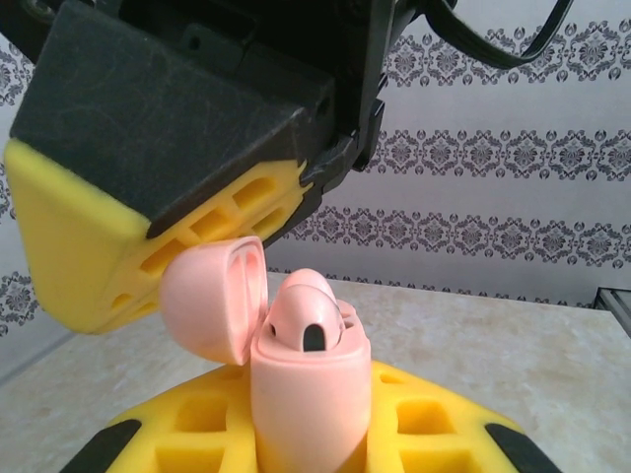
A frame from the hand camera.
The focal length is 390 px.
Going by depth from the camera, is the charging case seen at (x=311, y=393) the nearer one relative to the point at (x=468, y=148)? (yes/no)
Yes

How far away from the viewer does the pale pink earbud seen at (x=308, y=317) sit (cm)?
About 6.0 cm

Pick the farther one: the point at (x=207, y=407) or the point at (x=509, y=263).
The point at (x=509, y=263)

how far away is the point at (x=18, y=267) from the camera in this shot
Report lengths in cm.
About 48.8 cm

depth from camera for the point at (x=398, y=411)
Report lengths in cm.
About 6.8 cm

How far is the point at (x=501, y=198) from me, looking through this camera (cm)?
About 59.4 cm

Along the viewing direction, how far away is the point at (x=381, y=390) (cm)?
About 7.1 cm

